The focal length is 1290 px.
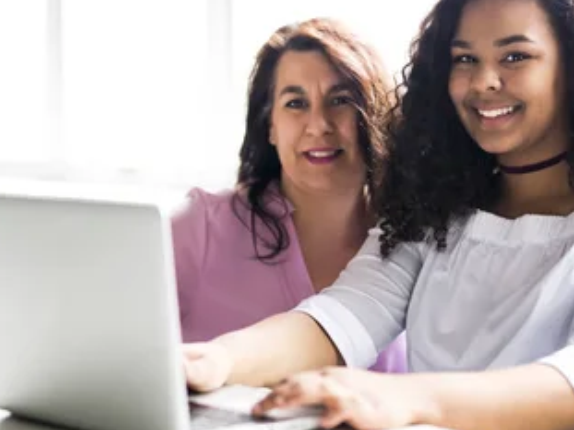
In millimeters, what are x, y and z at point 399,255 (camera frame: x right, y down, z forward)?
(184, 66, 2100)

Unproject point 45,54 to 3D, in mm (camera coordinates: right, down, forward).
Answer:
(-895, -595, 4799)

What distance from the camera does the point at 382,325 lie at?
203cm

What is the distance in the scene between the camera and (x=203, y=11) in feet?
13.3

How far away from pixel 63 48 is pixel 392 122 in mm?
2658

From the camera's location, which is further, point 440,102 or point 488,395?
point 440,102

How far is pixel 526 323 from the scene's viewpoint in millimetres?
1842

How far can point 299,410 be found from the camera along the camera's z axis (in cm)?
143

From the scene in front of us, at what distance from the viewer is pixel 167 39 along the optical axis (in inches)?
167

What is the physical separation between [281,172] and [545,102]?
749 millimetres

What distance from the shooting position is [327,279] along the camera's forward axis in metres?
2.41

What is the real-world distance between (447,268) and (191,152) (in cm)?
225

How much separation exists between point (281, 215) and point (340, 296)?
470mm

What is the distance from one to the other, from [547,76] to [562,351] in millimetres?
487

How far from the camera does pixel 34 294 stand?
1.44 metres

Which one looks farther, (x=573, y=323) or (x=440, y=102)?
(x=440, y=102)

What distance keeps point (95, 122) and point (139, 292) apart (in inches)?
132

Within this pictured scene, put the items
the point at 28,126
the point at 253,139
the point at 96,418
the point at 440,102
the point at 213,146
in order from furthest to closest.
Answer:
1. the point at 28,126
2. the point at 213,146
3. the point at 253,139
4. the point at 440,102
5. the point at 96,418

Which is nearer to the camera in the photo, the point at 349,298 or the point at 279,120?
the point at 349,298

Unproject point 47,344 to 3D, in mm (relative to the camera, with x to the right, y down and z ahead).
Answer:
(-267, 144, 1447)

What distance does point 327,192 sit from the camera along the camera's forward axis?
244 centimetres

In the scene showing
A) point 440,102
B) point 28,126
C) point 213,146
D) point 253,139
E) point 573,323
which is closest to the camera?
point 573,323

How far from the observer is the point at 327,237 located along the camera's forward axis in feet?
8.00
